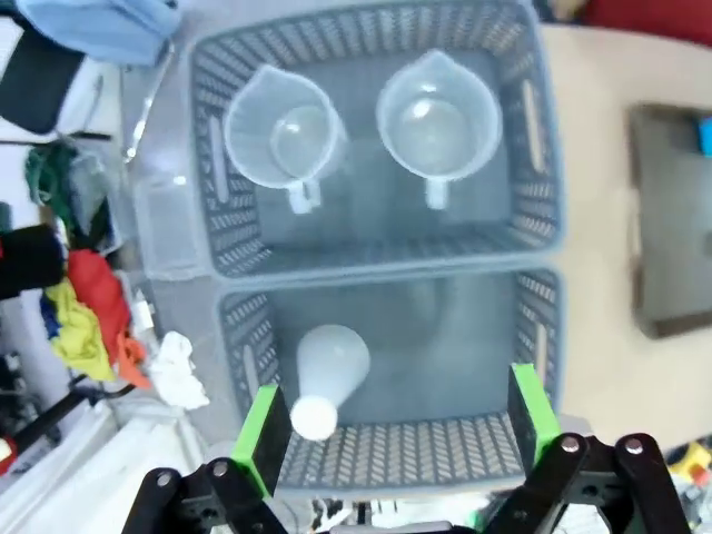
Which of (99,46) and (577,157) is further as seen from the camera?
(99,46)

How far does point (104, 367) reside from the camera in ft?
4.036

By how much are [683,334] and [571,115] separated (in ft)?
1.034

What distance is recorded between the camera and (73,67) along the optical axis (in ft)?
3.016

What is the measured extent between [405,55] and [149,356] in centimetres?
142.3

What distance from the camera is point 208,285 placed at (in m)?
1.402

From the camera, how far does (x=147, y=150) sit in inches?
52.40

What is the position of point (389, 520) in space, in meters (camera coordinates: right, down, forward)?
(0.059, 0.473, 0.675)

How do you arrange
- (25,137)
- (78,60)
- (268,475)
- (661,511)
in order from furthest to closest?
(25,137) > (78,60) > (268,475) > (661,511)

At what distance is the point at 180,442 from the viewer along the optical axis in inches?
60.57

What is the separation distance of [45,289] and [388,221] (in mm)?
1515

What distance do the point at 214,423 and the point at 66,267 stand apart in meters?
0.869

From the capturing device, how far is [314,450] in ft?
1.442

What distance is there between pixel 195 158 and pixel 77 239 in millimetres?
1330

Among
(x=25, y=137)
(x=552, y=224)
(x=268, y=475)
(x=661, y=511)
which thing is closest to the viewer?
(x=661, y=511)

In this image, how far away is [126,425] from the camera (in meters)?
1.538

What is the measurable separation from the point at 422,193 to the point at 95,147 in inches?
57.59

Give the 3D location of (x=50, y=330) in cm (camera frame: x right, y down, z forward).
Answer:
(-120.9, 22.6, 124.8)

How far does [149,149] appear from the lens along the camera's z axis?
4.357 feet

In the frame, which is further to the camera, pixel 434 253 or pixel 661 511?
pixel 434 253

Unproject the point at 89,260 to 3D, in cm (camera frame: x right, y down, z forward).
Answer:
(-98.0, -4.5, 124.5)

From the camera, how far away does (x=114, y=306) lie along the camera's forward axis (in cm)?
125.3

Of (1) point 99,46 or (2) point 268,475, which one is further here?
(1) point 99,46
